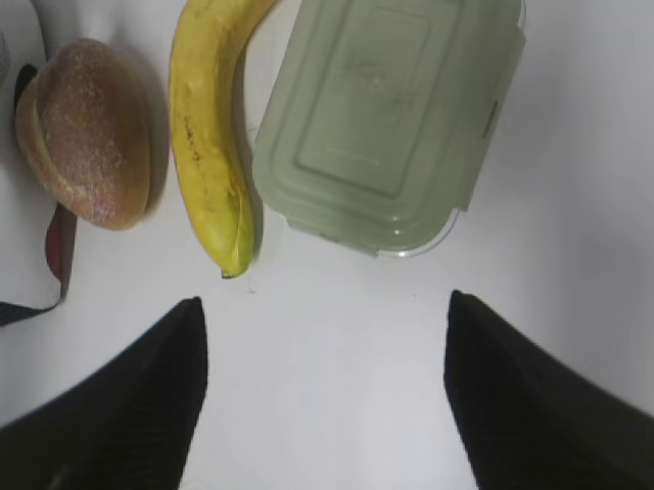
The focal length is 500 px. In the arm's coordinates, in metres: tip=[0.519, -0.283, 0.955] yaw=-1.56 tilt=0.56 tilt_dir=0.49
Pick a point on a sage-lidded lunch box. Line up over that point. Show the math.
Sage-lidded lunch box: pixel (393, 117)
Going straight down, the gripper lands at: (400, 288)
Gap right in the image ≈ 0.004 m
Gap up in the image ≈ 0.081 m
Image right, in the arm's axes = (cos(yaw), sin(yaw)) = (cos(-1.56), sin(-1.56)) = (0.011, -1.000)
Image up, in the arm's axes = (-sin(yaw), cos(yaw)) = (1.000, 0.011)
Move = gap right × image right + gap up × image up = 0.004 × (0.011, -1.000) + 0.081 × (1.000, 0.011) = (0.081, -0.003) m
Target = tip + move = (0.519, -0.283) + (0.081, -0.003) = (0.600, -0.286) m
Distance to move = √(0.081² + (-0.003)²) = 0.081 m
Lined up before the move (within 0.02 m)? 0.081 ≥ 0.02, so no
